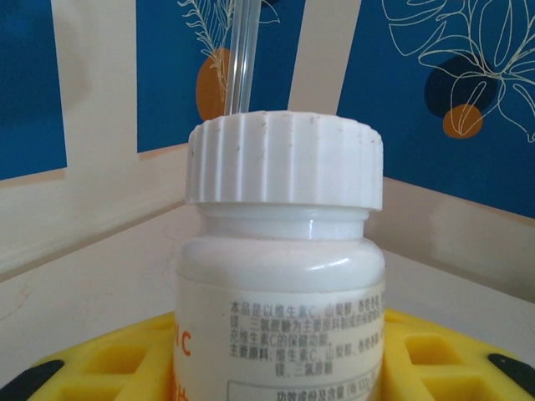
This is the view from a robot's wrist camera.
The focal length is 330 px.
**Question:** How much is the width of the cap (millimeters)?
**Answer:** 15

**Question:** distance from camera to the white bottle (millimeters)?
**Answer:** 49

**Question:** What is the real-world size of the cap at its longest (millimeters)?
**Answer:** 37

